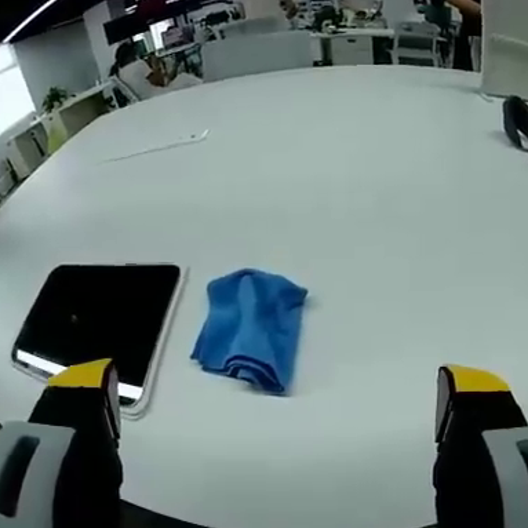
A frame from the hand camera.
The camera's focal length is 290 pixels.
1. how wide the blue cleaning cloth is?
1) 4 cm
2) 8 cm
2)
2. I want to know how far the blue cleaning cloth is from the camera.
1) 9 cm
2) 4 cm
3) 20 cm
3)
